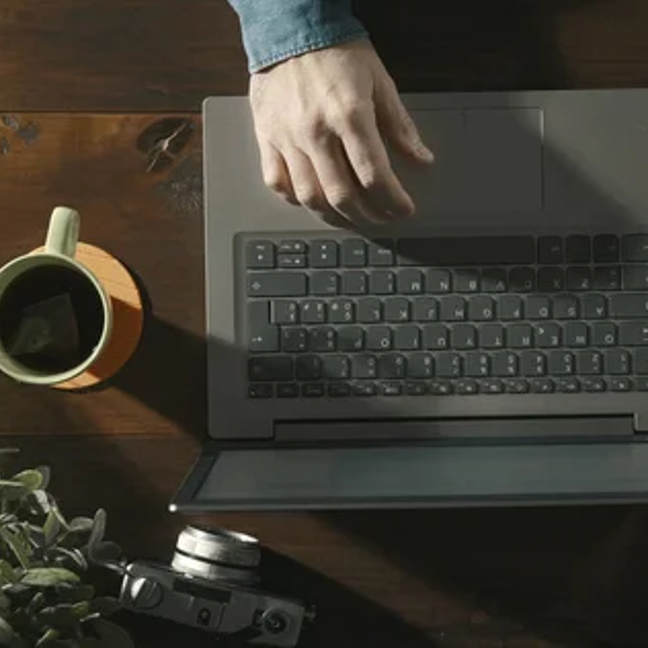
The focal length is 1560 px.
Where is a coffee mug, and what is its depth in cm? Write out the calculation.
Location: (46, 310)
Opposite edges: (27, 382), (70, 210)
Size in the image = sqrt((70 - 27)^2 + (382 - 210)^2) = 177 px
True size ≈ 11.5 cm
Depth = focal length * true size / size in the image = 1560 * 11.5 / 177 = 101.4 cm
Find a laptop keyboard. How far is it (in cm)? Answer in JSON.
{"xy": [452, 316], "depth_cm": 101.9}
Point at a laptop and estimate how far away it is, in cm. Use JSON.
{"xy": [458, 316], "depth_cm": 101.9}
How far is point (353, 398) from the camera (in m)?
1.019
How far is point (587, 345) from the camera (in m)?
1.019
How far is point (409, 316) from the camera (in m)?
1.019
